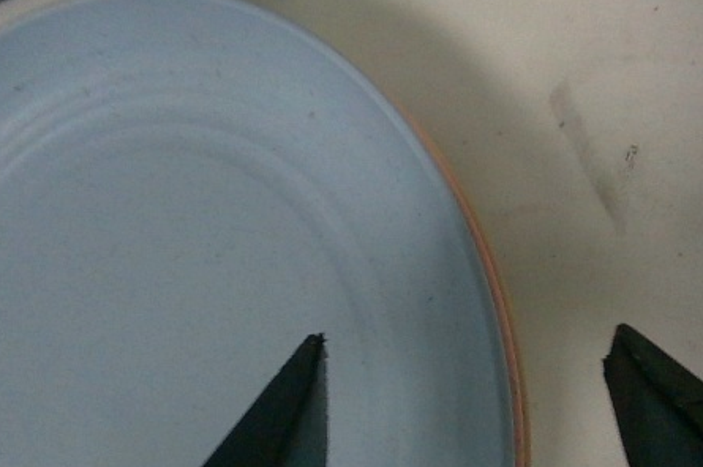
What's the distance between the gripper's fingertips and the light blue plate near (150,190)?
12.8 centimeters

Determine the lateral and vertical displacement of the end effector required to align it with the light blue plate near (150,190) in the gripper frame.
8.2 centimeters to the left, 2.5 centimeters down

